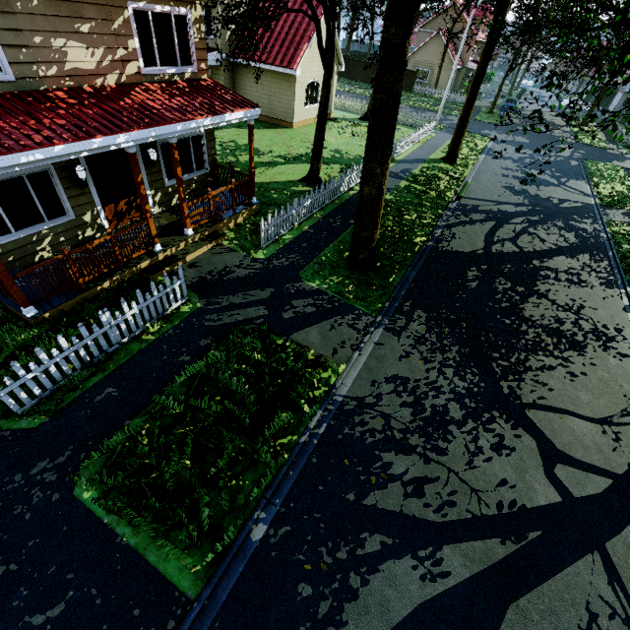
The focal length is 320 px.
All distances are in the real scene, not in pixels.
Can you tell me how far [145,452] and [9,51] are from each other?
8.18m

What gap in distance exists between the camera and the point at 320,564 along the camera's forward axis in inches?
185

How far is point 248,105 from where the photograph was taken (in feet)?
31.9

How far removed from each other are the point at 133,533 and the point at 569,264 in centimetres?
1573

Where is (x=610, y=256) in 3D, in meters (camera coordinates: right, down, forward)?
(12.52, -2.48, 13.34)

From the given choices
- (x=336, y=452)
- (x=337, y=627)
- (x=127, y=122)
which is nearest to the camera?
(x=337, y=627)

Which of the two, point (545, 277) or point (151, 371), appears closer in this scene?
point (151, 371)

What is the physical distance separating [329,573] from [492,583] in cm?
248

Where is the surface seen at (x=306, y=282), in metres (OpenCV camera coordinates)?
(-0.25, -1.00, 9.52)

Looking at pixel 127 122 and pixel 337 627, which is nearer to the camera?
pixel 337 627

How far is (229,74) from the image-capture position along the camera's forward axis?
2144 centimetres

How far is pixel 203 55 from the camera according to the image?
9.73 meters

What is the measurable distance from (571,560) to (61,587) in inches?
297

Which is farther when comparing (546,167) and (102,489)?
(546,167)

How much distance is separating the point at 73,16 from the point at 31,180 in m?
3.63

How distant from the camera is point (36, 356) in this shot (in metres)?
6.51

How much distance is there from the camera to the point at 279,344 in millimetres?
7633

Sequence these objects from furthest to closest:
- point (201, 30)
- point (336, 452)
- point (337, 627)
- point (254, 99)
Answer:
point (254, 99)
point (201, 30)
point (336, 452)
point (337, 627)

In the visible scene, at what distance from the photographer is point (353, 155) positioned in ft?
62.3

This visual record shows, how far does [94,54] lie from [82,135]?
9.45 ft

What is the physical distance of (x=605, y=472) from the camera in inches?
245

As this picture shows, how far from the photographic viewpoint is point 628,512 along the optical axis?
572cm

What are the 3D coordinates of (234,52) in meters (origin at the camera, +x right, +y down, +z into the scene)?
(-2.81, -9.18, 11.02)
